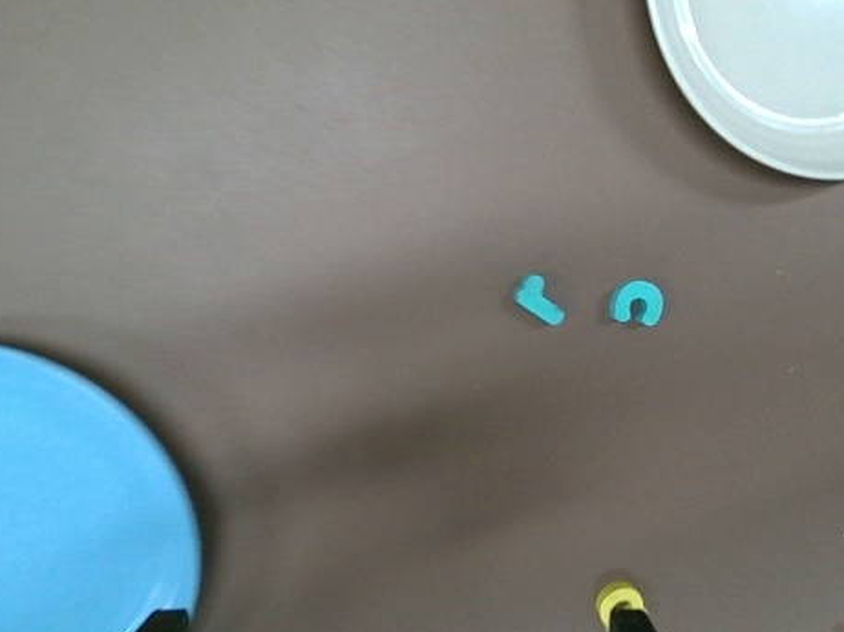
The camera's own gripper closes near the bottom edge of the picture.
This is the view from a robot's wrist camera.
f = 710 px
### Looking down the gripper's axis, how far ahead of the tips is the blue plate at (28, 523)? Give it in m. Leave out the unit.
0.159

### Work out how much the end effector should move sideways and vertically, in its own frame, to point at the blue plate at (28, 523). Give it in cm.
left: 18.4, then down: 2.9

